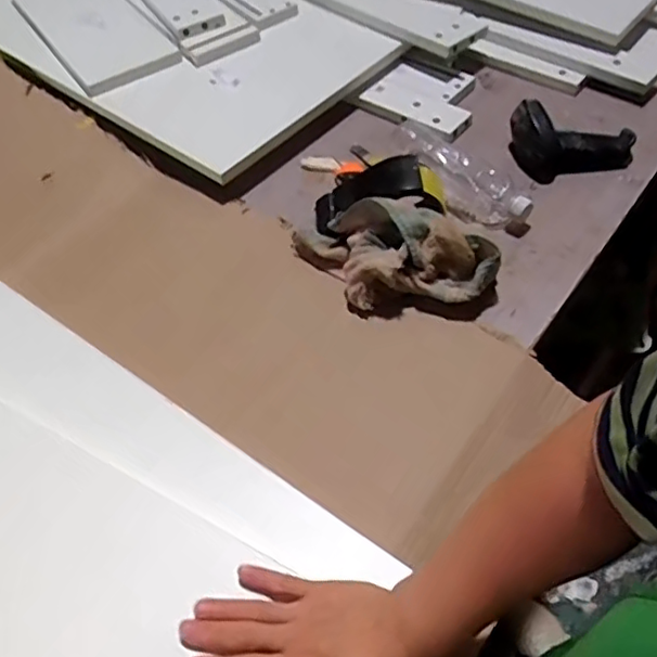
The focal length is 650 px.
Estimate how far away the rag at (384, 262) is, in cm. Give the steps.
Edges: (305, 260), (493, 242)
Actual size ~ 21.1 cm
Apparent size = sqrt((493 - 305)**2 + (260 - 242)**2) = 189 px
Distance = focal length * actual size / apparent size = 650 * 21.1 / 189 = 72.6 cm
